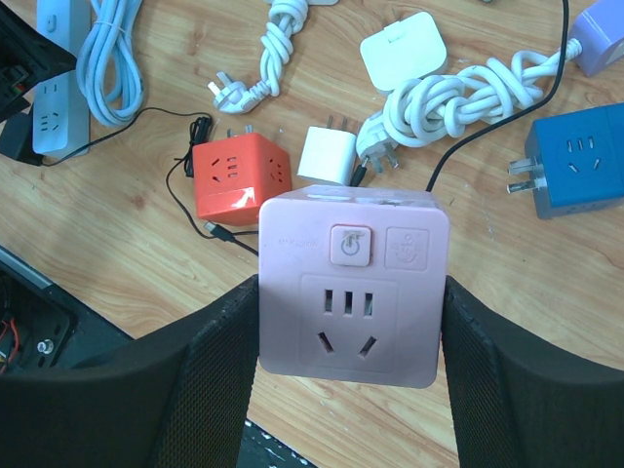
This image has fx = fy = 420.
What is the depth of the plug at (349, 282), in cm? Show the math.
Physical span ≈ 5.7 cm
Endpoints: (259, 275), (442, 291)
Span in pixels = √((442 − 259)² + (291 − 275)²) = 184 px
Distance = focal length × physical span ÷ span in pixels = 420 × 5.7 ÷ 184 = 13.0 cm
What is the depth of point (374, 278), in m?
0.127
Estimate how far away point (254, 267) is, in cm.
37.2
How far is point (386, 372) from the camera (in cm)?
13.2
